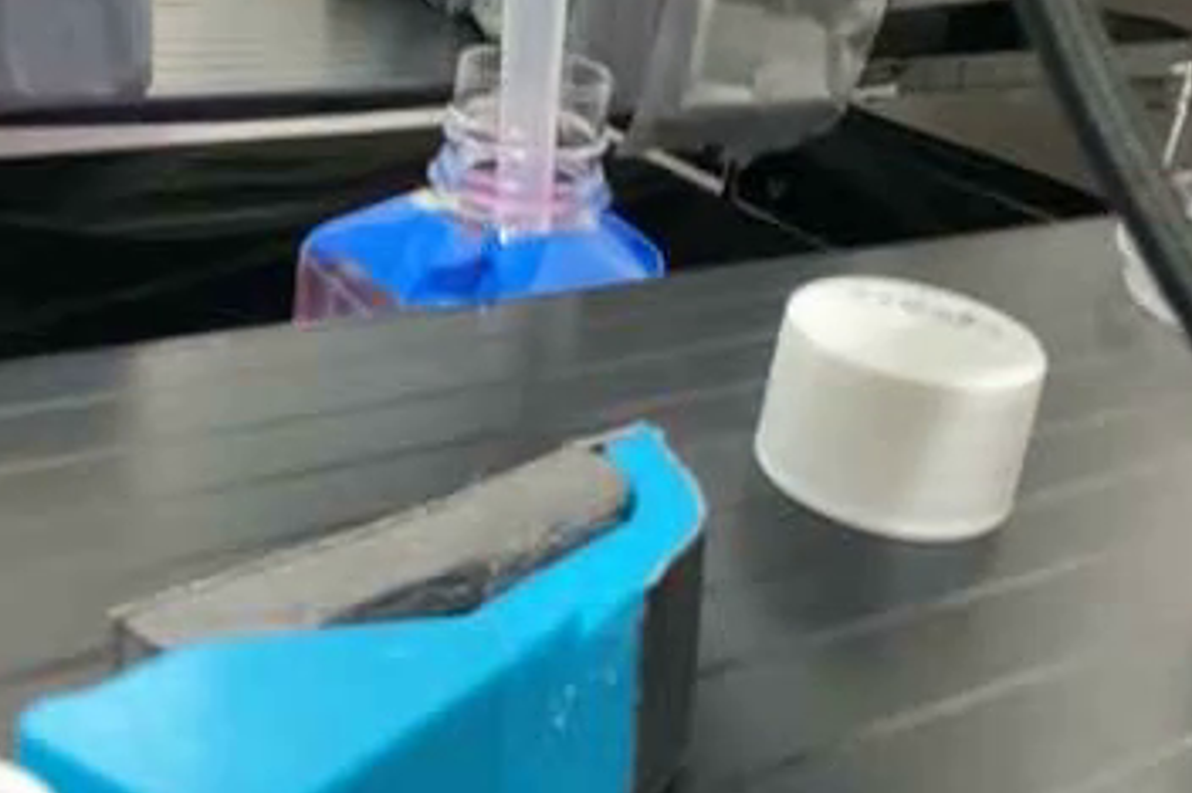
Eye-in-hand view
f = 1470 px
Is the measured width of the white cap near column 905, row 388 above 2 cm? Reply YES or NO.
YES.
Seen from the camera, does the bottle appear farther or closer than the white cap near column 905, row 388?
Farther.
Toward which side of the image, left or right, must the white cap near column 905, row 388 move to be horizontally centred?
Left.
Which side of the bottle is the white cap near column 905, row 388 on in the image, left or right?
Right.
